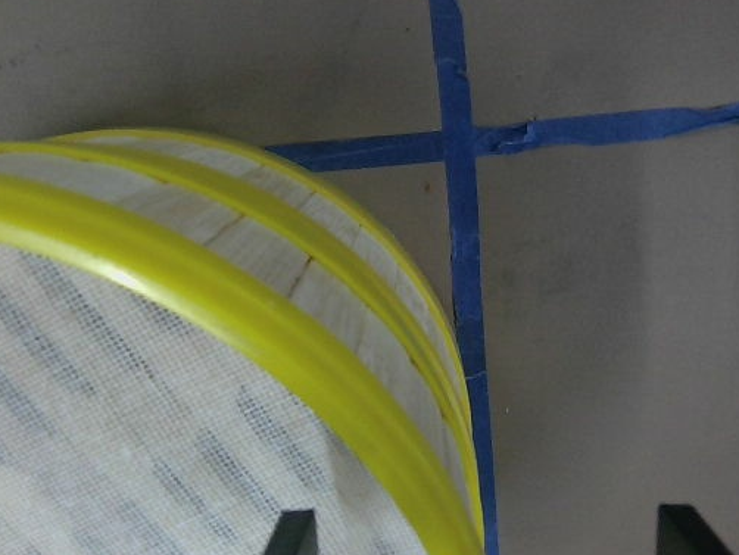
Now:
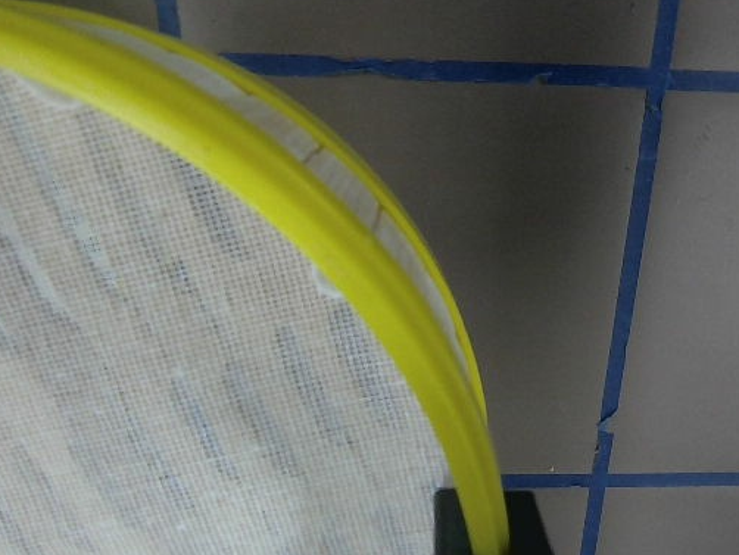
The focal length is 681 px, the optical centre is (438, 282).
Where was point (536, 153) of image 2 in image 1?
out of view
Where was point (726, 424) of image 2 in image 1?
out of view
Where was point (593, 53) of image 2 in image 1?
out of view
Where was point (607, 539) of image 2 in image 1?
out of view
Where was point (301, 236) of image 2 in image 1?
moved
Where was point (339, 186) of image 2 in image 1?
moved
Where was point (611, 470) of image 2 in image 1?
out of view
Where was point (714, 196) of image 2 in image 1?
out of view
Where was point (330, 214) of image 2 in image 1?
moved
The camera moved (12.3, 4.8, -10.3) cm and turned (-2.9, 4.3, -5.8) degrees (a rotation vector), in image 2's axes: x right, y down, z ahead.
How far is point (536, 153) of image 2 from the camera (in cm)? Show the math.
In image 1: out of view, so can't triangulate
Depth by eye ≈ 35.0 cm
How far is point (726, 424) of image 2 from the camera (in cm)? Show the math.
In image 1: out of view, so can't triangulate
Depth by eye ≈ 41.6 cm
